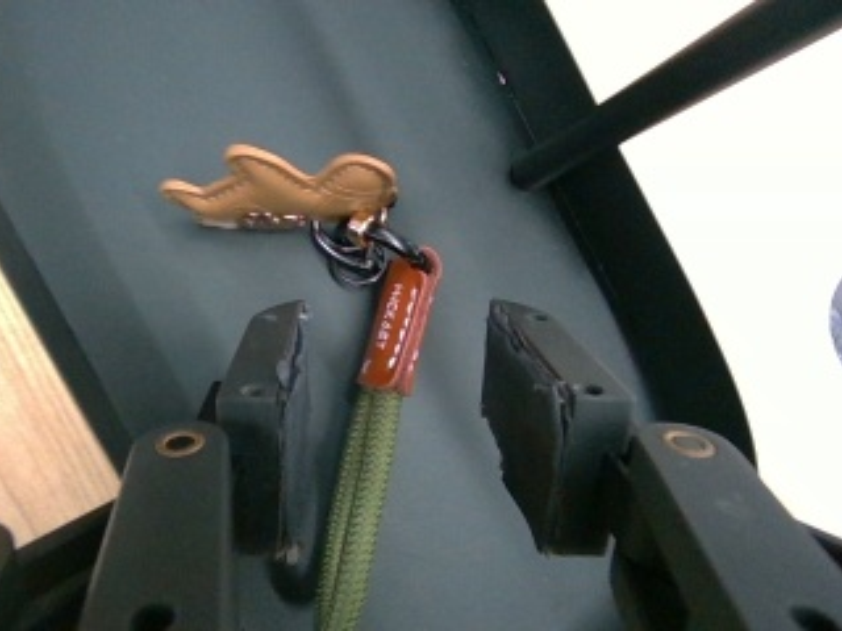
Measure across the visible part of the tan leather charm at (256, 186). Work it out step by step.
Real span ≈ 5.7 cm
Endpoints: (161, 186), (396, 186)
Apparent span = 396 − 161 = 235 px
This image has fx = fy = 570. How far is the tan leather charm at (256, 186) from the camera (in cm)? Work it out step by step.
Distance from the camera = focal length × real span ÷ apparent span = 570 × 5.7 ÷ 235 = 13.8 cm
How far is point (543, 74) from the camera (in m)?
0.173
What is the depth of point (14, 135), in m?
0.152
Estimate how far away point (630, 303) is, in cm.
18.4
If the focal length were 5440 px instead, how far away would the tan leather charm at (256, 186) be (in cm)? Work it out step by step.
Distance from the camera = focal length × real span ÷ apparent span = 5440 × 5.7 ÷ 235 = 131.9 cm
